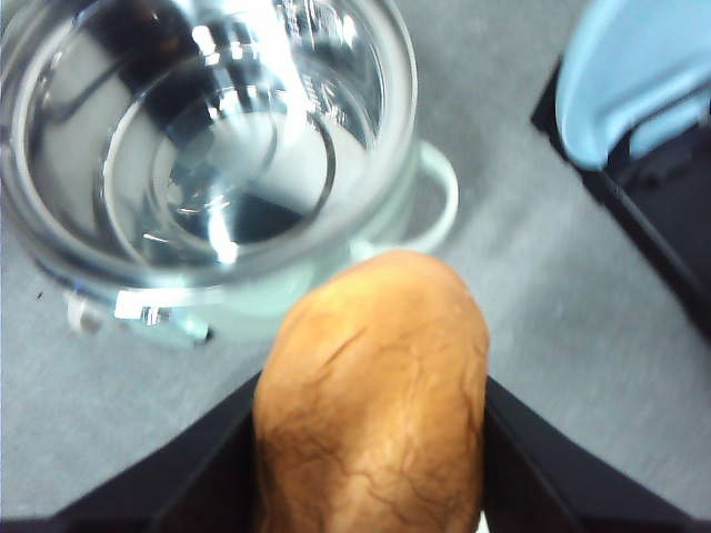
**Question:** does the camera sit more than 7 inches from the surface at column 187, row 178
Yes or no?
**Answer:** yes

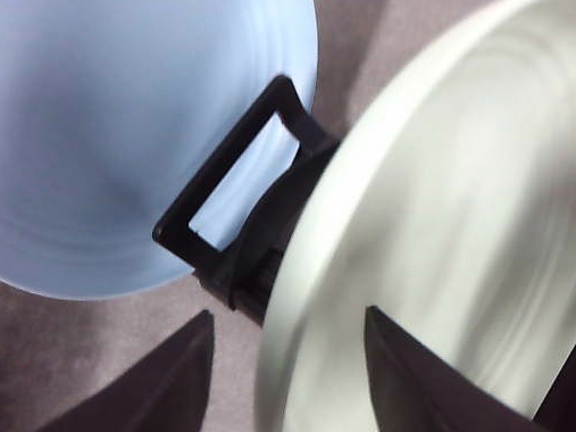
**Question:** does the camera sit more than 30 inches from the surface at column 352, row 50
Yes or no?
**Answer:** no

